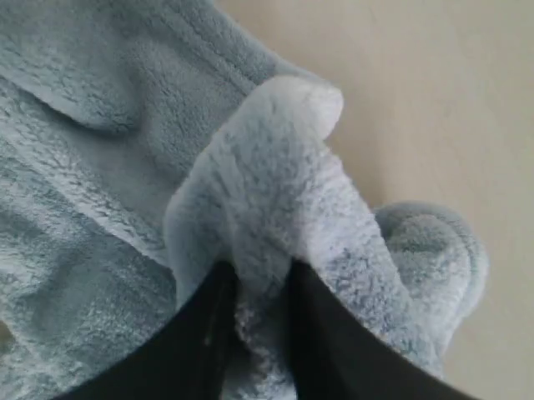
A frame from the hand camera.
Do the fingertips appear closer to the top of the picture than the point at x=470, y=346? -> Yes.
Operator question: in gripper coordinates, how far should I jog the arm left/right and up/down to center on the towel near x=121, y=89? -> Left 6.5 centimetres; up 4.5 centimetres.
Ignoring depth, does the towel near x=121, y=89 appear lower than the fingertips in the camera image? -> No.
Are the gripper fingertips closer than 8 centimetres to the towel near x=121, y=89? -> No.
